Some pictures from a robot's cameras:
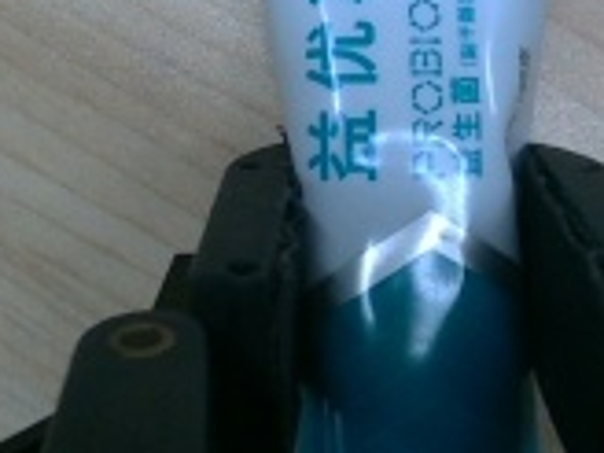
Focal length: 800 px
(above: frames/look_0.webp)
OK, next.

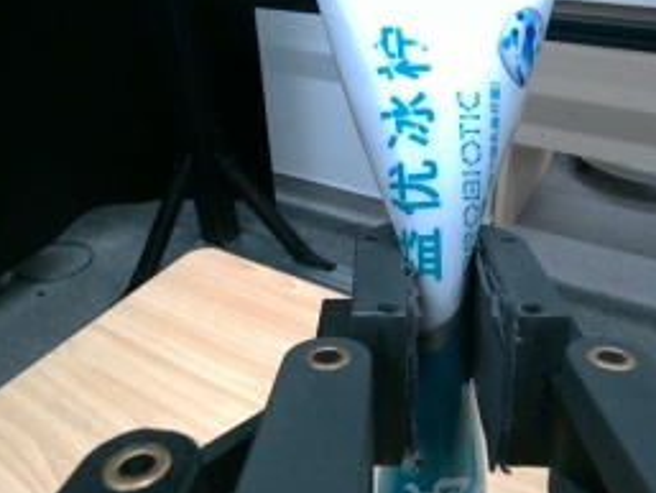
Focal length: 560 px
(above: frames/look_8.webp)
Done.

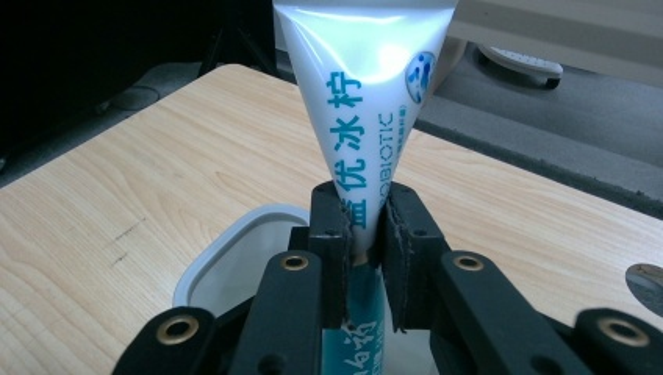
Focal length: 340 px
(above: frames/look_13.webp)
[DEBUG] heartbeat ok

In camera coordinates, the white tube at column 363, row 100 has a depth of 75 mm.
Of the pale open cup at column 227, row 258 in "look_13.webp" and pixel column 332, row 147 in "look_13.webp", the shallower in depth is pixel column 332, row 147 in "look_13.webp".
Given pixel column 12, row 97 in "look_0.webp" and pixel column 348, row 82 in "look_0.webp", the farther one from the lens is pixel column 12, row 97 in "look_0.webp".
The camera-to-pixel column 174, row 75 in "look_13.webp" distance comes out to 1492 mm.
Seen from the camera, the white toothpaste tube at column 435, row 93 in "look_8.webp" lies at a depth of 79 mm.
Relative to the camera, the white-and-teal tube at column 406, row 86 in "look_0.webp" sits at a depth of 81 mm.
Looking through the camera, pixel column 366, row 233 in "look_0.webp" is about 81 mm away.
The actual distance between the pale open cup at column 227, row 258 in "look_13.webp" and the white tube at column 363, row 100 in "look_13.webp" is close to 126 mm.
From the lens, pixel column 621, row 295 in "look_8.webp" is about 1286 mm away.
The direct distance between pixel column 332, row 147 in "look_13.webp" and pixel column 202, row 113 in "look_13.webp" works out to 381 mm.
